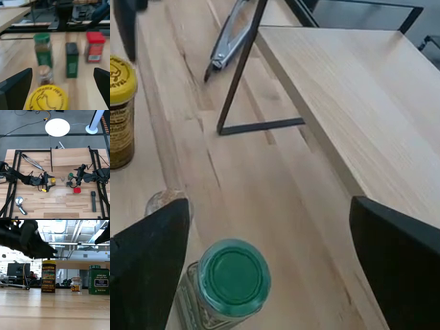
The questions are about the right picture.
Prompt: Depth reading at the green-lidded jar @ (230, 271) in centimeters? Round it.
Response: around 18 centimetres

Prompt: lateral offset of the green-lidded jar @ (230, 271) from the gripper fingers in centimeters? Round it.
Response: 2 centimetres left

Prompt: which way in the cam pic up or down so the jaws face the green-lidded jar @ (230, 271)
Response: down

